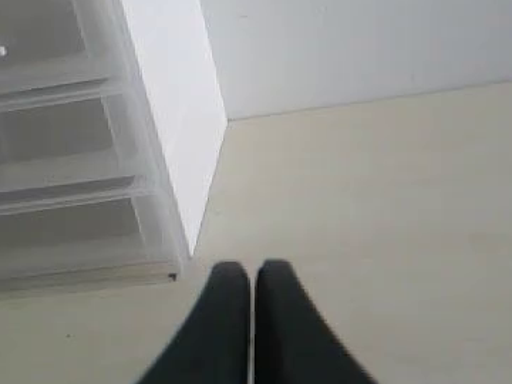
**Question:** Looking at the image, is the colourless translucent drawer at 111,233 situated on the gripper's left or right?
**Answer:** Looks like left.

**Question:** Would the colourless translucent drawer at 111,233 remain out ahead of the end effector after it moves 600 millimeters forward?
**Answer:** no

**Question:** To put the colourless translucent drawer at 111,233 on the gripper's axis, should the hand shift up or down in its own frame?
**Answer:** Move the gripper down.

